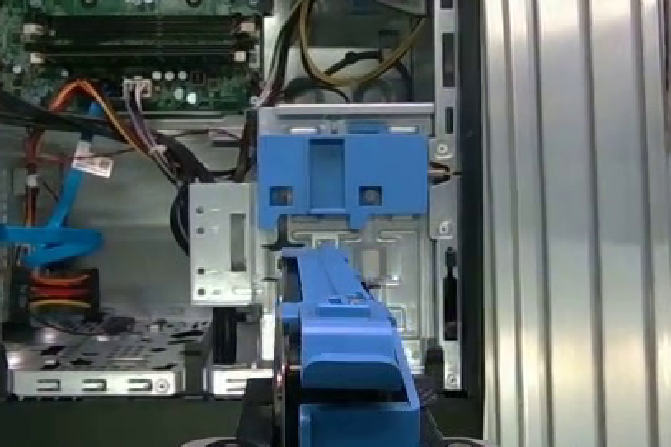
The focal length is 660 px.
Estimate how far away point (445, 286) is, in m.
0.316
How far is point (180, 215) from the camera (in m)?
0.365
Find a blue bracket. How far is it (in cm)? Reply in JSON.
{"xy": [363, 174], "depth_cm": 31.3}
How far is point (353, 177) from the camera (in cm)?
31.3
